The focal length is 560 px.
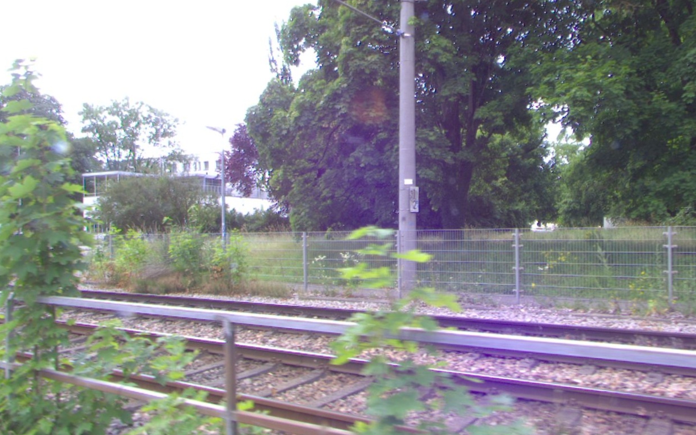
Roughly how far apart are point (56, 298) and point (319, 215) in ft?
54.3

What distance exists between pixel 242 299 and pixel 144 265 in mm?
3874

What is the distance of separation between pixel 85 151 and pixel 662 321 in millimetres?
72614

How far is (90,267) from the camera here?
3.70 m

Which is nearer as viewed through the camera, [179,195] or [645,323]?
[645,323]

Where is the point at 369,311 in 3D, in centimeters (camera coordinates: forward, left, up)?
(1041, -42, -168)

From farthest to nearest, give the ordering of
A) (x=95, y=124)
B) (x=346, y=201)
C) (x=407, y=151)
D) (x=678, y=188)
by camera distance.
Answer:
(x=95, y=124) > (x=346, y=201) > (x=407, y=151) > (x=678, y=188)

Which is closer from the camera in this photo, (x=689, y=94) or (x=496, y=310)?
(x=496, y=310)

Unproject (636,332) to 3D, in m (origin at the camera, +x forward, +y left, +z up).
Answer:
(6.80, -3.72, -1.42)

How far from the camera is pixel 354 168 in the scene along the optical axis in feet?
51.1

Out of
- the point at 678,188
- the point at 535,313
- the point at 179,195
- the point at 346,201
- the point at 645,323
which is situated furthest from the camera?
the point at 179,195

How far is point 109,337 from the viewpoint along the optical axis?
8.32m

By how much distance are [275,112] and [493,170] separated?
13.3 meters

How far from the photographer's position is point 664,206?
11850 millimetres

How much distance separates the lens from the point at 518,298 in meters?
9.94

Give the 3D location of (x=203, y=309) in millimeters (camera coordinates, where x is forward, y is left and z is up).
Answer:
(11438, 2849, -1771)

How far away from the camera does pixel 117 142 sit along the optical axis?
77.0 metres

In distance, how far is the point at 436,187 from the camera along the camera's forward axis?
21.1 meters

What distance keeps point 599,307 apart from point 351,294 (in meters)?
5.24

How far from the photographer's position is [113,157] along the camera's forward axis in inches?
3076

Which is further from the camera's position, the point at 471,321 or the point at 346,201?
the point at 346,201

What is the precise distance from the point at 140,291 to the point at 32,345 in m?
6.69

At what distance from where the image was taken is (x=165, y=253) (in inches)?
610
